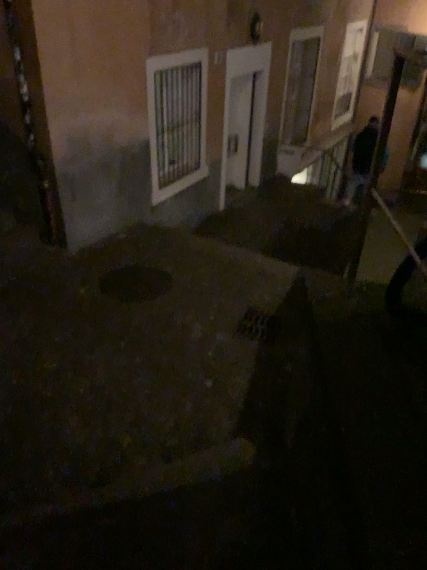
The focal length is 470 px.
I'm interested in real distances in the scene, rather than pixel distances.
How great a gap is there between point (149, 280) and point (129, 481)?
251 cm

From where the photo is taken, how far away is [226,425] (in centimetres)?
316

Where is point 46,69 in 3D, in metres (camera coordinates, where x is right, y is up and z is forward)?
(-1.54, 1.95, 4.41)

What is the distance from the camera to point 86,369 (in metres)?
3.65

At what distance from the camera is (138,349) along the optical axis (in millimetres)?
3896

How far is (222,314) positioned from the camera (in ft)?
14.5

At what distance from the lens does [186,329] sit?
4.18 meters

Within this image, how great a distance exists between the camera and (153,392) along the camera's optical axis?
11.4ft

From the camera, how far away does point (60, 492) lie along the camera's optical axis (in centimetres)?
263

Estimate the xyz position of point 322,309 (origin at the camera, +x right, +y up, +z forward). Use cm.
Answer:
(43, -12, 185)

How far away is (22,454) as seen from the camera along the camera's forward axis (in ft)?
9.59

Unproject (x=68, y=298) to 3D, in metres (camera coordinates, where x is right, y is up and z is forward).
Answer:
(-1.37, -0.19, 4.52)

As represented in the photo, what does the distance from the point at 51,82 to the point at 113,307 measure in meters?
2.22

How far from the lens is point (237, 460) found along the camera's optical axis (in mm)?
2637

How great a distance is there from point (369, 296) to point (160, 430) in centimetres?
181

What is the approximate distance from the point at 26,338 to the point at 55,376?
1.93 feet
